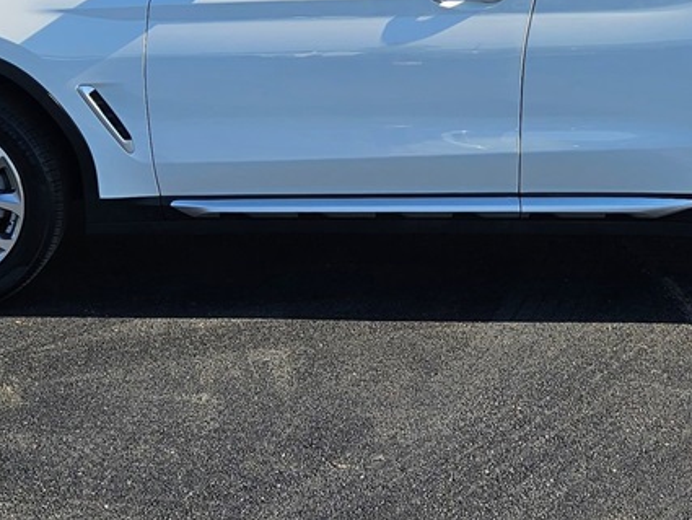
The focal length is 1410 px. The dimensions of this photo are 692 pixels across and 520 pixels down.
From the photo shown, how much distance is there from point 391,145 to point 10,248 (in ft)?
4.21

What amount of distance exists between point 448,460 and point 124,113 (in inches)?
61.0

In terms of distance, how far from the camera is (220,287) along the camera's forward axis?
5055 mm

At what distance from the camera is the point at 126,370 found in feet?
14.3

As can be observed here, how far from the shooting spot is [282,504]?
3.60 metres

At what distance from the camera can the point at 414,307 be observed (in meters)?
4.88

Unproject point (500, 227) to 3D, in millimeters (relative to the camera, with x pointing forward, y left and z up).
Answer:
(4630, -509, 107)

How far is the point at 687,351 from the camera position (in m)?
4.50

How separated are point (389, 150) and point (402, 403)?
84 centimetres

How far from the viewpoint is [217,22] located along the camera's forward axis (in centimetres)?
442

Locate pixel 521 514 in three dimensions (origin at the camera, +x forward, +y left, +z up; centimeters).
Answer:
(356, -44, -63)

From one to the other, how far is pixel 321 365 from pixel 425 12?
1.14 m

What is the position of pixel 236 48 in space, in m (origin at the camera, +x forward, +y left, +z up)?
(4.42, 0.34, 0.66)

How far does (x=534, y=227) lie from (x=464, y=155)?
349 mm

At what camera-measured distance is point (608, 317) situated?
4.79 meters

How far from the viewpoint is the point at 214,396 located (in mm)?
4194

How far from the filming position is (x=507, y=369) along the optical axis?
4.38m

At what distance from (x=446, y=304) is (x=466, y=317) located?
0.44 ft
